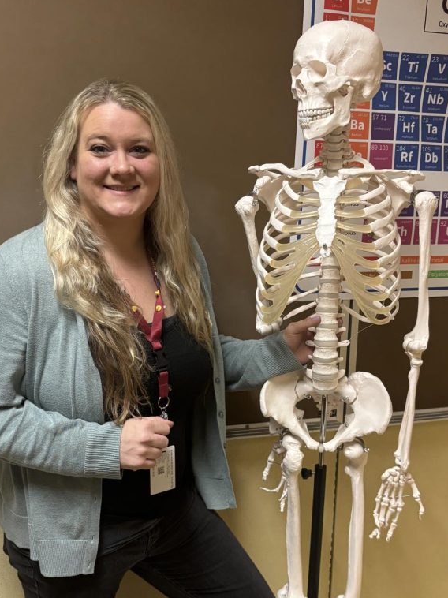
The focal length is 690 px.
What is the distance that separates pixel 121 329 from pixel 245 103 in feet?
2.39

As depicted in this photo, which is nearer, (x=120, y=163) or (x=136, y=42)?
(x=120, y=163)

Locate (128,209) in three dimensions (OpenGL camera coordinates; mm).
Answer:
(-191, 178, -1369)

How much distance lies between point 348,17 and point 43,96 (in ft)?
2.59

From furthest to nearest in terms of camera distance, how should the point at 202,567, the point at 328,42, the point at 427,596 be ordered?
the point at 427,596 > the point at 202,567 > the point at 328,42

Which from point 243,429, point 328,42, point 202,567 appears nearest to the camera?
point 328,42

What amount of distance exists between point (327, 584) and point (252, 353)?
0.91 m

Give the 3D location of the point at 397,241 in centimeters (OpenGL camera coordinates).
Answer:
(37, 12, -151)

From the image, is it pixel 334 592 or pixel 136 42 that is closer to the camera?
pixel 136 42

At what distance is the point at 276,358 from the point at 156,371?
307 millimetres

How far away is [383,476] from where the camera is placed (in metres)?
1.53

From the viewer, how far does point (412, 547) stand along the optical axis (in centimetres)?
217

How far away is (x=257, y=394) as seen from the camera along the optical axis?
6.15 feet

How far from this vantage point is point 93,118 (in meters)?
1.37

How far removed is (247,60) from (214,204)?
362 millimetres

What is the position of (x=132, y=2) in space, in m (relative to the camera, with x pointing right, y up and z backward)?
(-0.22, 0.69, -1.62)

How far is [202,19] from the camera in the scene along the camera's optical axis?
5.53 ft

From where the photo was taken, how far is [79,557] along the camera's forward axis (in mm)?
1367

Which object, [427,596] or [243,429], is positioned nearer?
[243,429]

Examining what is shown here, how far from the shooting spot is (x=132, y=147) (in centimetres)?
139

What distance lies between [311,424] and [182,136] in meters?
0.87

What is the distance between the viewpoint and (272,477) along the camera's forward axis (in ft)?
6.54

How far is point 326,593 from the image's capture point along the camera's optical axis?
2.10 m
